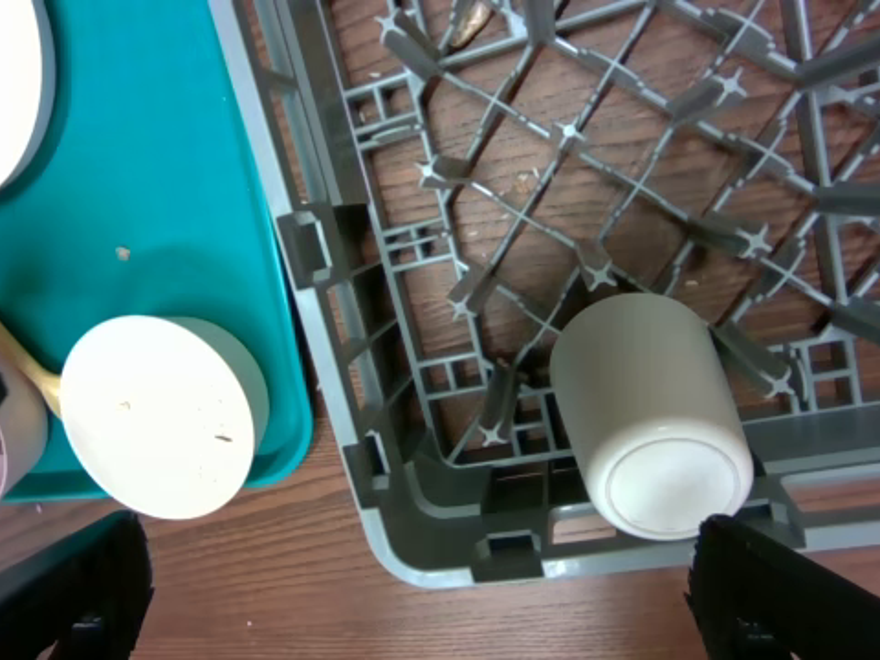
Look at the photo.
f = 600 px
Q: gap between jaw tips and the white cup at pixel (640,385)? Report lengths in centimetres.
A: I estimate 14.4 centimetres.
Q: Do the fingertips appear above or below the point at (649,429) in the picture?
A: In the picture, the fingertips are below the point at (649,429).
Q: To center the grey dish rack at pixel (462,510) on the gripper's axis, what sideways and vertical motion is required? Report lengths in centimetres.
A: It's 2.0 centimetres to the right and 12.6 centimetres down in the gripper's frame.
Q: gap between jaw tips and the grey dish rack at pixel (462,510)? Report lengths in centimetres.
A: I estimate 19.8 centimetres.
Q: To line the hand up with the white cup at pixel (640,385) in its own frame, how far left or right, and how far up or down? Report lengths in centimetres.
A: In the gripper's frame, pointing the fingers straight at the white cup at pixel (640,385) calls for a shift of 7.9 centimetres to the right and 3.7 centimetres down.
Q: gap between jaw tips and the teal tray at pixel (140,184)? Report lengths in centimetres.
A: I estimate 31.9 centimetres.
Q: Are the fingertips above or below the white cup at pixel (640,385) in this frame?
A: The fingertips appear below the white cup at pixel (640,385) in the frame.
